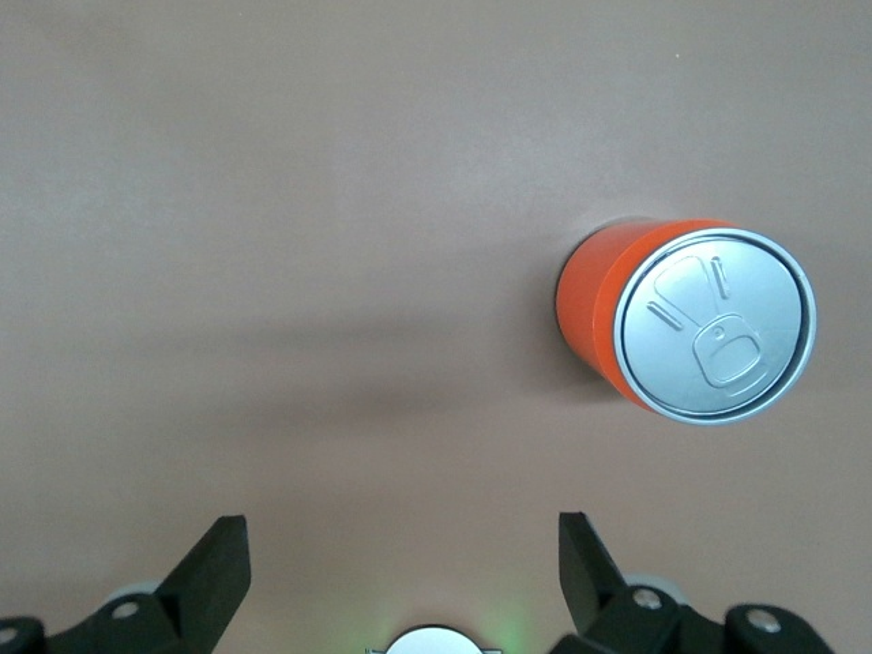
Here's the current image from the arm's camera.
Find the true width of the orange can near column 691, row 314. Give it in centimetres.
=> About 16.2 cm, judging by the image.
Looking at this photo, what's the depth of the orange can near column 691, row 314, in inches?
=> I'd estimate 16.9 in.
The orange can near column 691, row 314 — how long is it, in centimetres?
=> close to 24.2 cm
